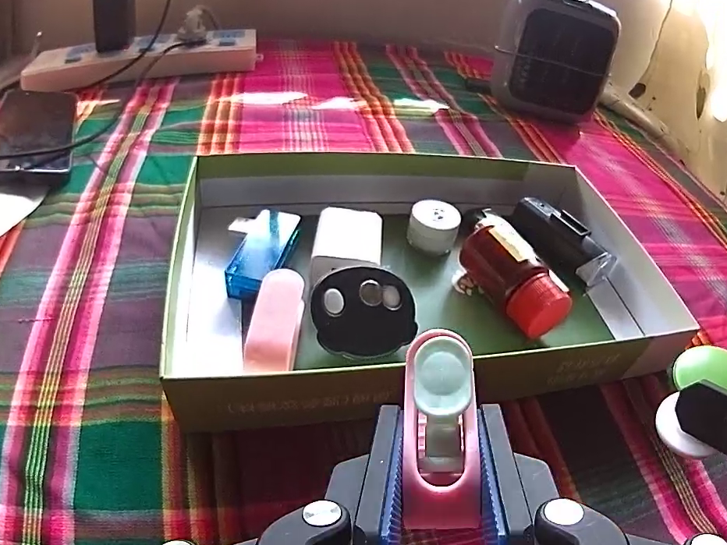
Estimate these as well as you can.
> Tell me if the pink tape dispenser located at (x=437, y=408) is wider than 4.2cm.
no
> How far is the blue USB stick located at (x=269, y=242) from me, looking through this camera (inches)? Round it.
about 9in
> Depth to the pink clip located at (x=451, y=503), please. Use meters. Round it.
about 0.10m
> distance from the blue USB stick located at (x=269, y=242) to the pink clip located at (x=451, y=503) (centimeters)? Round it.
about 16cm
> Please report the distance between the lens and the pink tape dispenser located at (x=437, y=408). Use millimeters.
about 108mm
